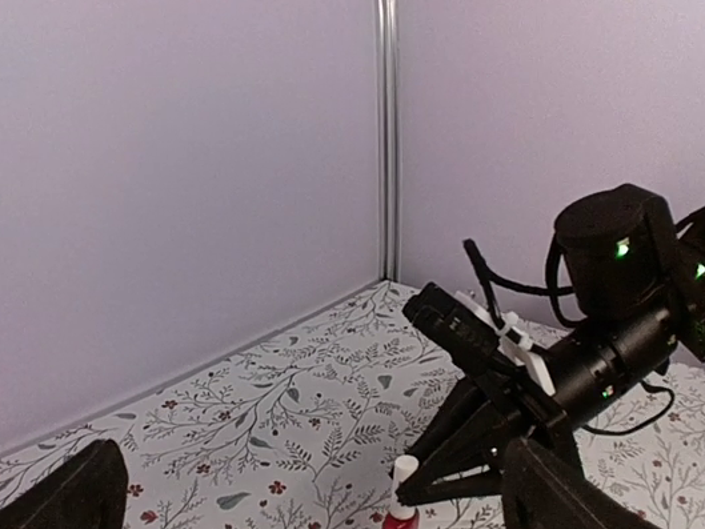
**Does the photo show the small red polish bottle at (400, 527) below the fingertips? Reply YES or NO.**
YES

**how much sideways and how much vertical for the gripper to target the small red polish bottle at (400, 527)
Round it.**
right: 6 cm / down: 19 cm

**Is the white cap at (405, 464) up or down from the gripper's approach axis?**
down

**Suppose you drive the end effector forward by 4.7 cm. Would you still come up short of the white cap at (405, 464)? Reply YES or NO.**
YES

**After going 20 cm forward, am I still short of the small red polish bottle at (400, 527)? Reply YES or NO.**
NO

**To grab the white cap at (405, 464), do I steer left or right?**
right

